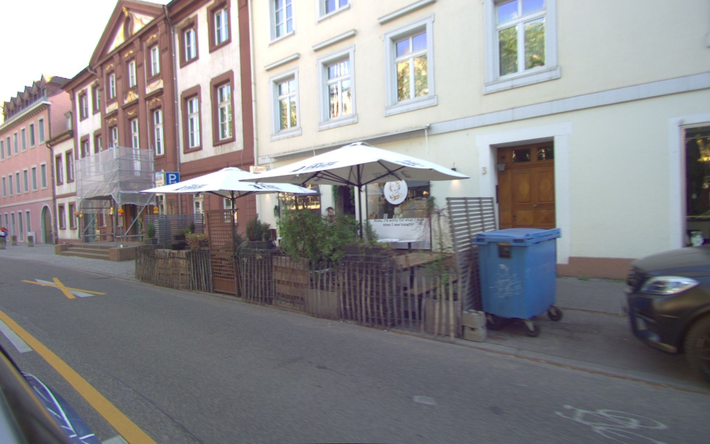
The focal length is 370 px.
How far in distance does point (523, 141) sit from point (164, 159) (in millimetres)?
16028

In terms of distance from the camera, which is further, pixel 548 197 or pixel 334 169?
pixel 548 197

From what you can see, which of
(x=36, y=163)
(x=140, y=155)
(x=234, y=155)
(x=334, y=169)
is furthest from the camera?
(x=36, y=163)

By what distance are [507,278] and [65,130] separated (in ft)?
118

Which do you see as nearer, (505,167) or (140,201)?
(505,167)

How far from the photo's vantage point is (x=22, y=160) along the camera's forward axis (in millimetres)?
33734

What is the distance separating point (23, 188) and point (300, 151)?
35.7m

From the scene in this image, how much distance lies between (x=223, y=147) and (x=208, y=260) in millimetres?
8280

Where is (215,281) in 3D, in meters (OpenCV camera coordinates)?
(-2.95, 1.29, 8.10)

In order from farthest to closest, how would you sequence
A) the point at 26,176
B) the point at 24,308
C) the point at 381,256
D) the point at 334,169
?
the point at 26,176, the point at 24,308, the point at 334,169, the point at 381,256

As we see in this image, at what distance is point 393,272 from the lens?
523 cm

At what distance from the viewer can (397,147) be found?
10251mm

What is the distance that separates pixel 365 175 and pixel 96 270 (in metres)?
11.2

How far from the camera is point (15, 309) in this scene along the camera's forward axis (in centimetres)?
722

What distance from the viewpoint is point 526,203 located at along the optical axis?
891 centimetres

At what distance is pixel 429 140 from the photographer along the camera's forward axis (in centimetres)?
965

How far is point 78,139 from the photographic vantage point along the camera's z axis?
25.7 m

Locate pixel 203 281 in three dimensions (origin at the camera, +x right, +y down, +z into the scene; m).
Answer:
(-3.36, 1.35, 8.48)

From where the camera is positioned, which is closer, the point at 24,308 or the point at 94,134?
the point at 24,308

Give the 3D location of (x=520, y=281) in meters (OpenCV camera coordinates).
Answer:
(2.09, 0.72, 4.53)

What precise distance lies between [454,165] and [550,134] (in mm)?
2190

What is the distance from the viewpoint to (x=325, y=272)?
20.6 ft

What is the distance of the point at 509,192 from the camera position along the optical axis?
9.06 meters
